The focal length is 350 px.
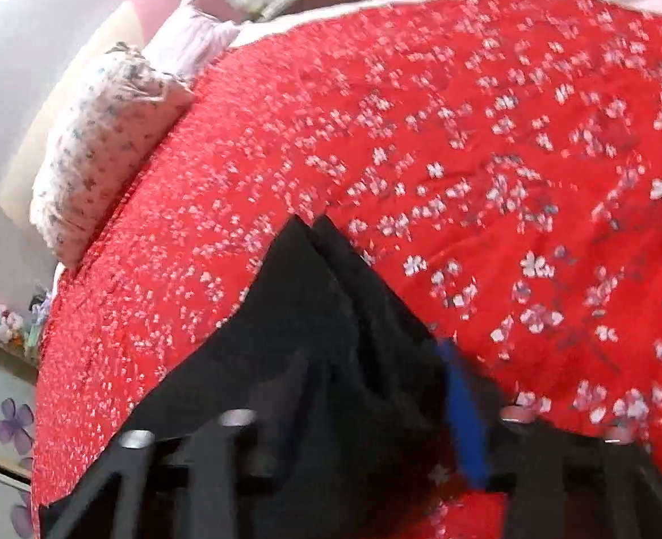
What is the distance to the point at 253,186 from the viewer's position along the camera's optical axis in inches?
12.62

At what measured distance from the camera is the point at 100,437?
12.47 inches

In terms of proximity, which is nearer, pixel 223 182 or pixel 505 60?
pixel 505 60

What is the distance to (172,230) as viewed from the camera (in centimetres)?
41.8

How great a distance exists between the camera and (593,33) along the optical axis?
0.147 m

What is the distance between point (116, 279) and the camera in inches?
20.96

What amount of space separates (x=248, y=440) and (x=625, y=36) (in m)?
0.291

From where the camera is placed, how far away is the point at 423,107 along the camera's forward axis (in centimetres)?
21.6

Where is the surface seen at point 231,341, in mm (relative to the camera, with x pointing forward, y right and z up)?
(202, -60, -43)

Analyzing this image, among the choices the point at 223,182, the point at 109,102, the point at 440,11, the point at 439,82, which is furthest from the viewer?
the point at 109,102

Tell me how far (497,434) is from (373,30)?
427mm

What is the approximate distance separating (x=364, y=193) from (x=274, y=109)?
0.252 meters

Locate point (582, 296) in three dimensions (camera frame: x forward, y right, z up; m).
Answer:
(0.104, 0.091, -0.011)

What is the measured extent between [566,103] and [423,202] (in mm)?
101

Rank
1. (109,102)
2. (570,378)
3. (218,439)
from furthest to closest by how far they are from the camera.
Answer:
(109,102) → (570,378) → (218,439)

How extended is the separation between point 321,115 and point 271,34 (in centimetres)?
72.2

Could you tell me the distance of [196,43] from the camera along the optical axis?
1.127 meters

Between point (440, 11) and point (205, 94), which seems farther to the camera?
point (205, 94)

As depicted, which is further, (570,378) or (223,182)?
(223,182)

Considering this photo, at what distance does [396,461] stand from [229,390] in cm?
10.9

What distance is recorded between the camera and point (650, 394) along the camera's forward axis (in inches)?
2.83

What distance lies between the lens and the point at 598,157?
0.392 ft

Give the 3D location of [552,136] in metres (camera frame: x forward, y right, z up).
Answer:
(0.141, 0.110, 0.067)
